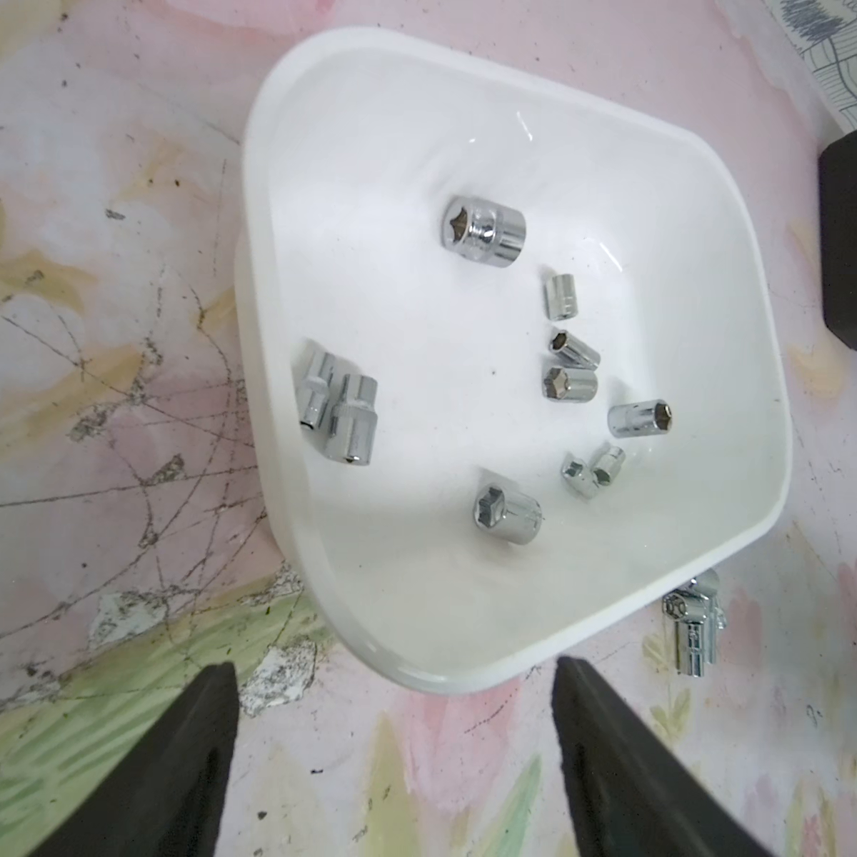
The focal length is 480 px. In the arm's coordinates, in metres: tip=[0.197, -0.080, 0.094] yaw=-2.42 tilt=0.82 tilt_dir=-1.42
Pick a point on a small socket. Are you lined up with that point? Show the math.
Small socket: pixel (578, 355)
Where the gripper would land if lowered vertically: (369, 675)
Offset right in the image ~ 0.141 m
Offset up in the image ~ 0.105 m
Image right, in the arm's axes = (cos(yaw), sin(yaw)) = (cos(-2.42), sin(-2.42)) = (-0.751, -0.661)
Image up, in the arm's axes = (-sin(yaw), cos(yaw)) = (0.661, -0.751)
Move = offset right * image right + offset up * image up = 0.141 * (-0.751, -0.661) + 0.105 * (0.661, -0.751) = (-0.036, -0.172) m
Target = tip + move = (0.197, -0.080) + (-0.036, -0.172) = (0.161, -0.252) m
Length of the move = sqrt((-0.036)**2 + (-0.172)**2) = 0.176 m
Lined up (within 0.02 m)? 0.176 >= 0.02, so no
